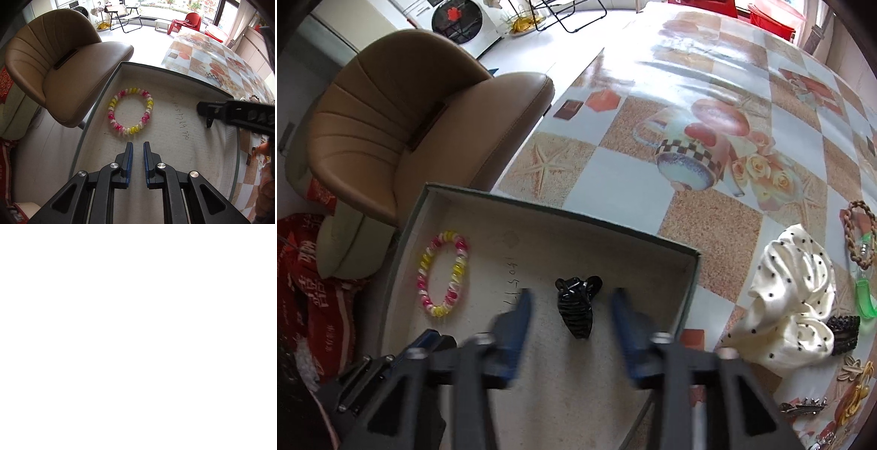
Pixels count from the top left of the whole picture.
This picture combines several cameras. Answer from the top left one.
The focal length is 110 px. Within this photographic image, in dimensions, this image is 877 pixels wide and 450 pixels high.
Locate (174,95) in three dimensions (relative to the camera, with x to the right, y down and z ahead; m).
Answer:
(0.056, -0.036, 0.161)

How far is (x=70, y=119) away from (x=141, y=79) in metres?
0.27

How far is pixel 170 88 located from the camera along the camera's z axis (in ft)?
0.54

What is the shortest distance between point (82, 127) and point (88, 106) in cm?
12.6

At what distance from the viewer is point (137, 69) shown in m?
0.16

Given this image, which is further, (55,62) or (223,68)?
(55,62)

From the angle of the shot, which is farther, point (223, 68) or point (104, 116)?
point (223, 68)

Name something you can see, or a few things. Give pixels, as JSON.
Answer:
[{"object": "pink-yellow spiral hair tie", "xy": [131, 112]}]

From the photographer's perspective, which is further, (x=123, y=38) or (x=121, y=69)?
(x=123, y=38)

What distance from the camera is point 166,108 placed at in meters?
0.15

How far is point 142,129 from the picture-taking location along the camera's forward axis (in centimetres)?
14.0

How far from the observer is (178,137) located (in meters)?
0.14

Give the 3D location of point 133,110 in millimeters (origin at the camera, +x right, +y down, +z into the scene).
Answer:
(-8, -11, 152)

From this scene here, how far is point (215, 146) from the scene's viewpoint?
0.426 ft

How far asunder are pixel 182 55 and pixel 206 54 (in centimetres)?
10.3

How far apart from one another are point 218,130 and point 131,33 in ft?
5.88

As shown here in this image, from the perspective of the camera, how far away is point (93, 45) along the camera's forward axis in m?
0.44

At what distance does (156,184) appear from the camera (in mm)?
65
